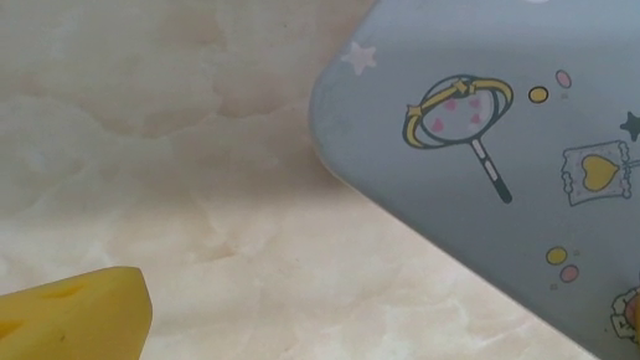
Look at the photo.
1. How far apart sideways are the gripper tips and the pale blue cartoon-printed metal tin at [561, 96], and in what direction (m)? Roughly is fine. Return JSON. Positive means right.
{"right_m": 0.03}
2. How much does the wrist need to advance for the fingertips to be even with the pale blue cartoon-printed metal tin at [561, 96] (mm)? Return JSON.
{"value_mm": 17}
